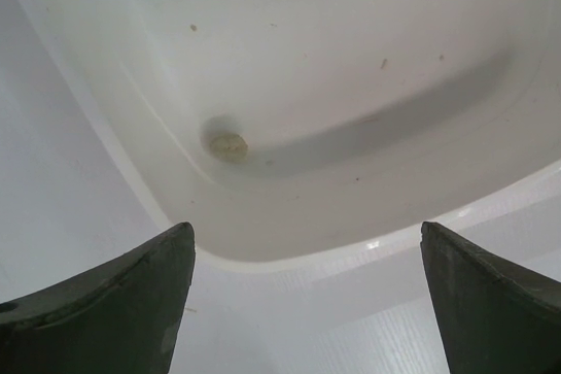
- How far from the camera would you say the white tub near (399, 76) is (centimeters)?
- ~27.0 cm
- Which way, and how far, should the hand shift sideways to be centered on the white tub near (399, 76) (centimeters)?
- right 6.2 cm
